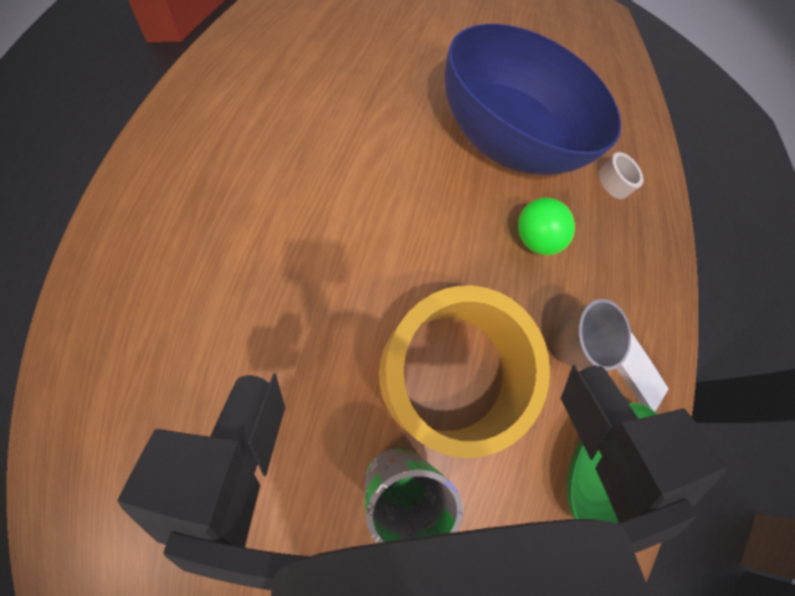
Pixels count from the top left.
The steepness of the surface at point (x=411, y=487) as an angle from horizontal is 0 deg.
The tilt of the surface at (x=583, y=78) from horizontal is 84 deg.
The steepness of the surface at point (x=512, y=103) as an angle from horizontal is 0 deg.
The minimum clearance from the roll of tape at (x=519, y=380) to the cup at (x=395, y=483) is 0.8 cm.
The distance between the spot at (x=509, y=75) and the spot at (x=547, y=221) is 18.8 cm.
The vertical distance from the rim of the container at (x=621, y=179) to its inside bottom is 2.3 cm.
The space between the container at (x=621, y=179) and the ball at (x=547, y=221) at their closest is 9.1 cm.
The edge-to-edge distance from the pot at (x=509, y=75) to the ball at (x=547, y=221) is 2.3 cm.
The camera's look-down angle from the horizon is 74 deg.
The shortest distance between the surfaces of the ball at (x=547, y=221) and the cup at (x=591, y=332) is 4.3 cm.
